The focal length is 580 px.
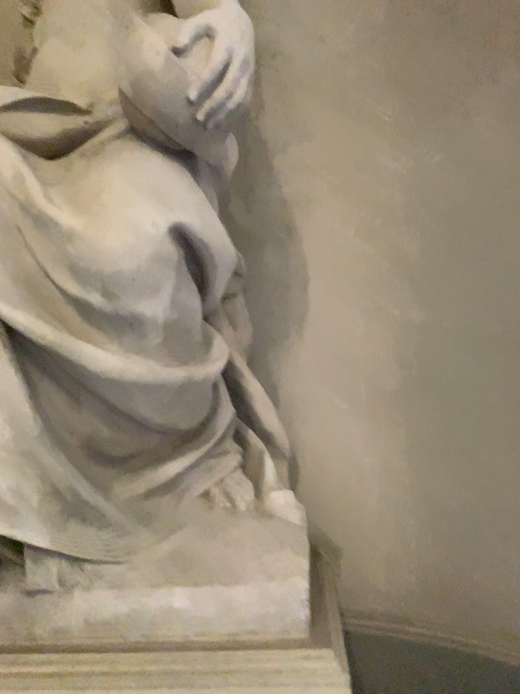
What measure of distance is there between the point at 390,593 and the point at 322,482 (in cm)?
47

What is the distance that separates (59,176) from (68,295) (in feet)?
1.11

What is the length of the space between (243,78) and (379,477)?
1.48m

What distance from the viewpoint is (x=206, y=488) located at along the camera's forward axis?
183 centimetres

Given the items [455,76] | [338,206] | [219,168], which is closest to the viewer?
[219,168]

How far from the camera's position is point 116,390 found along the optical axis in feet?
4.82

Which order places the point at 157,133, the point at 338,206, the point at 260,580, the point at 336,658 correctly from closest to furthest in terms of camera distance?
1. the point at 336,658
2. the point at 260,580
3. the point at 157,133
4. the point at 338,206

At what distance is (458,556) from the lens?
6.62 feet

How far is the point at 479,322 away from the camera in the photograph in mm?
1992

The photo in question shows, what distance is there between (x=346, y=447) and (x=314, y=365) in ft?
1.15

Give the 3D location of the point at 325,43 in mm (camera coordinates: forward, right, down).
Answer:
(2486, 274, -1289)

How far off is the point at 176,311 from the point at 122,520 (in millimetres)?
581

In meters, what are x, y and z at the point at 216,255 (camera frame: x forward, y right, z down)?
(1.64, -0.13, -0.25)

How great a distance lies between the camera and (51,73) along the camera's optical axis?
1.96 metres

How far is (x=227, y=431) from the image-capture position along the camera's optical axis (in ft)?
6.29

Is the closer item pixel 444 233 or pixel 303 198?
pixel 444 233

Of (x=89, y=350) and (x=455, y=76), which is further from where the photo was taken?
(x=455, y=76)

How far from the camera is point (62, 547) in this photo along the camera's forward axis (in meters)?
1.48

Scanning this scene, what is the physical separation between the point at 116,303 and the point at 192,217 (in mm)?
316

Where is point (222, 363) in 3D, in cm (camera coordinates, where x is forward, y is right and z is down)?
(180, -12, 6)

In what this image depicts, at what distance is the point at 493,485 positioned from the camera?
1934 millimetres

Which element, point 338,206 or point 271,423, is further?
point 338,206

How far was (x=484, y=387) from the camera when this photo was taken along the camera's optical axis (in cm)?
197
